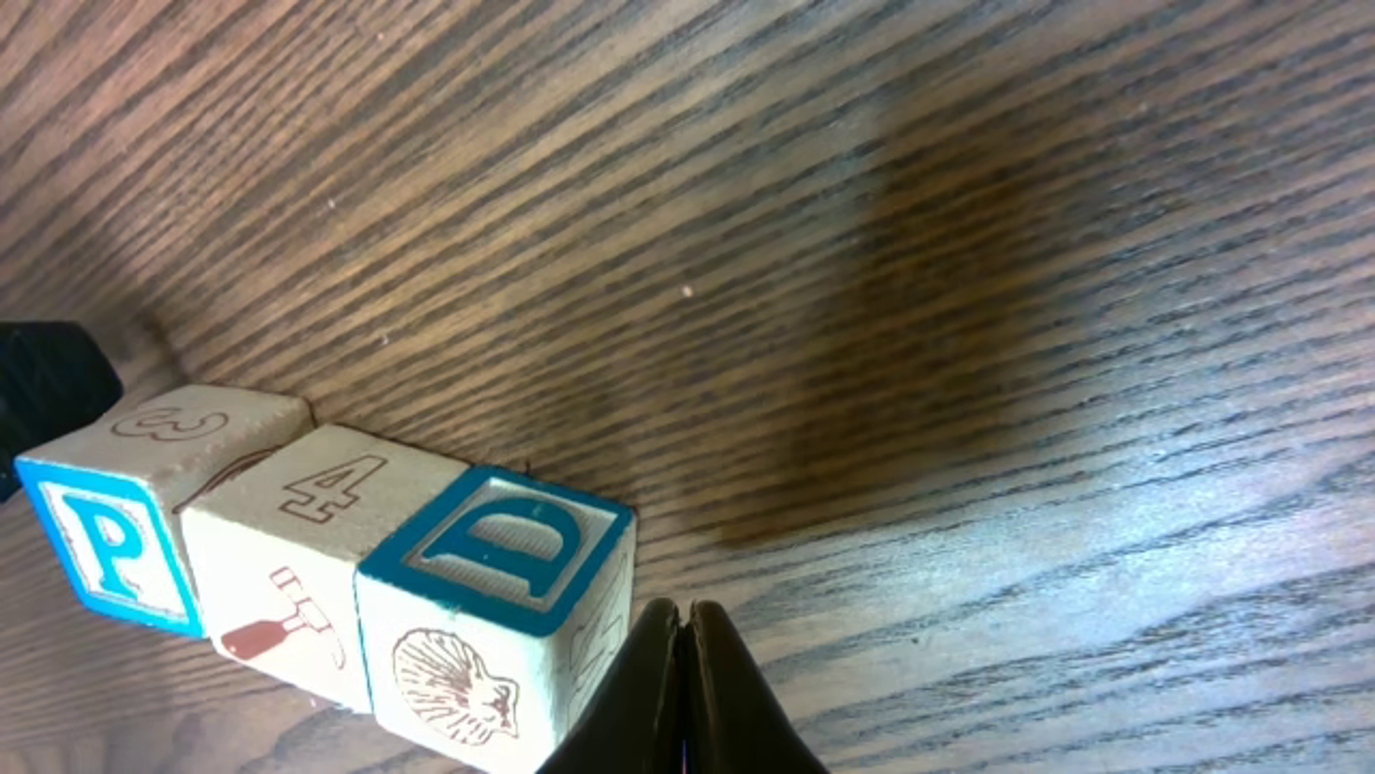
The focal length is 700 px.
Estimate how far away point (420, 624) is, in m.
0.092
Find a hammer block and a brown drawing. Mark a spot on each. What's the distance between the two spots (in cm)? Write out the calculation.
Hammer block: pixel (288, 525), depth: about 9.9 cm
Brown drawing: pixel (460, 699), depth: about 9.5 cm
Gap across the image: about 3.5 cm
Depth gap = 9.9 - 9.5 = 0.4 cm
Distance = sqrt(gap across the image^2 + depth gap^2) = sqrt(3.5^2 + 0.4^2) = 3.5 cm
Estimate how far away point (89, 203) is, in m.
0.124
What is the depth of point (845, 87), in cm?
7.9
